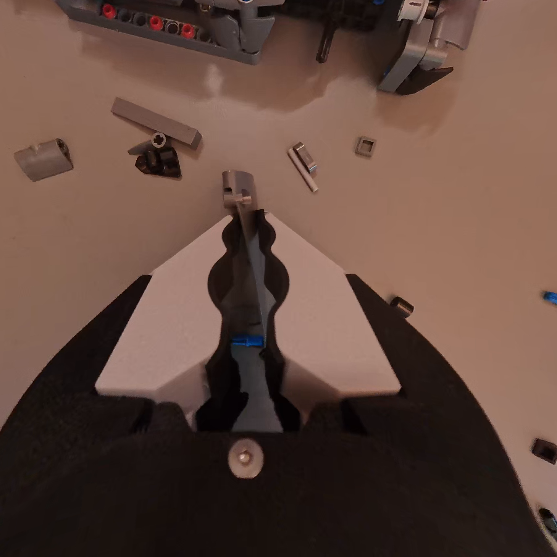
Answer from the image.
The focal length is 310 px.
- range to the grey curved block at column 44, row 158: 5.4 in
- the blue pin at column 246, row 341 distance from viewpoint: 6.1 in
- range to the long grey lego panel at column 250, row 275: 6.2 in
- the spot at pixel column 375, row 2 camera range: 4.7 in
- range to the beige table at column 2, row 275: 6.1 in
- the grey connector at column 237, row 186 depth estimate: 5.2 in
- the spot at pixel column 41, row 302 distance from lens: 6.2 in
- range the grey beam at column 157, row 123 to the grey curved block at column 44, row 158: 2.4 in
